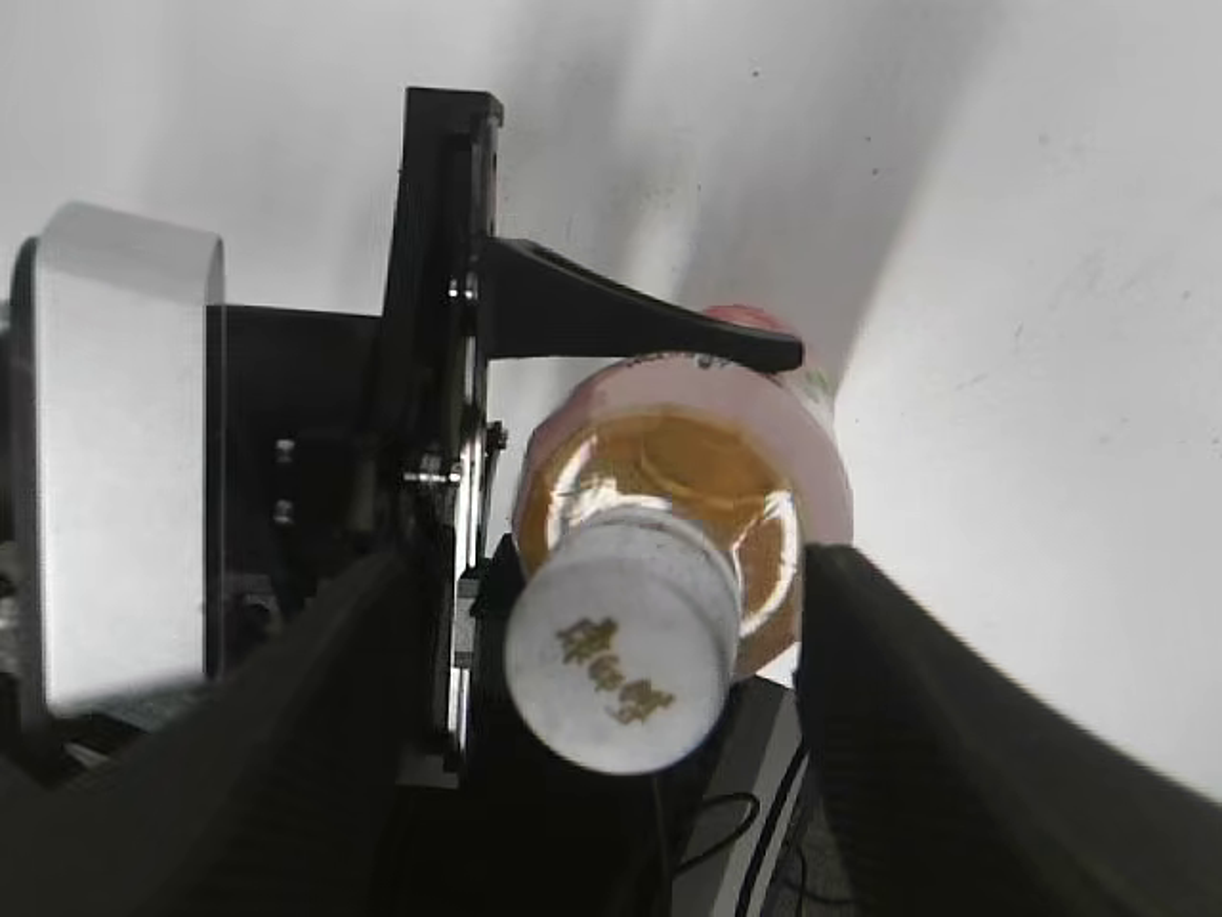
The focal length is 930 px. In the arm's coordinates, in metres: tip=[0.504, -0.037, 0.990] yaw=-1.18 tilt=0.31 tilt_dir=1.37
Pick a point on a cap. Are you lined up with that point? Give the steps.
Cap: at (623, 646)
Going straight down, the gripper lands at: (606, 620)
Gap right in the picture ≈ 0.004 m
Gap up in the picture ≈ 0.002 m
Picture right, in the arm's axes = (cos(yaw), sin(yaw)) = (cos(-1.18), sin(-1.18)) = (0.381, -0.925)
Picture up, in the arm's axes = (-sin(yaw), cos(yaw)) = (0.925, 0.381)
Move = gap right × picture right + gap up × picture up = 0.004 × (0.381, -0.925) + 0.002 × (0.925, 0.381) = (0.003, -0.003) m
Target = tip + move = (0.504, -0.037) + (0.003, -0.003) = (0.507, -0.040) m
Length of the move = √(0.003² + (-0.003)²) = 0.004 m
Lined up (within 0.02 m)? 0.004 < 0.02, so yes
